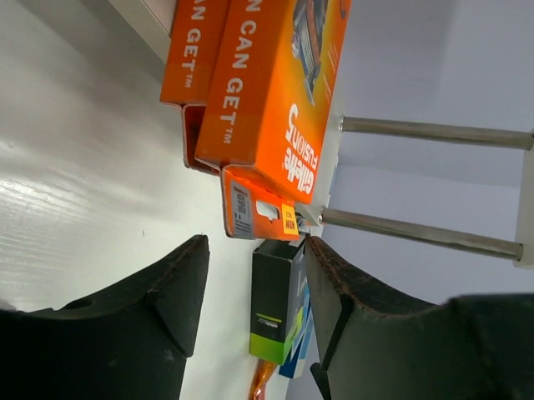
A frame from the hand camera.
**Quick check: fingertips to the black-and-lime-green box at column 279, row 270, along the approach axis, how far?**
12.4 cm

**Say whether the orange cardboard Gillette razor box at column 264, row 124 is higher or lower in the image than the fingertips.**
higher

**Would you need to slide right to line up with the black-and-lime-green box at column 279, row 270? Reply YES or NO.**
YES

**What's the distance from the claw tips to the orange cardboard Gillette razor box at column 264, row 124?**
5.8 cm

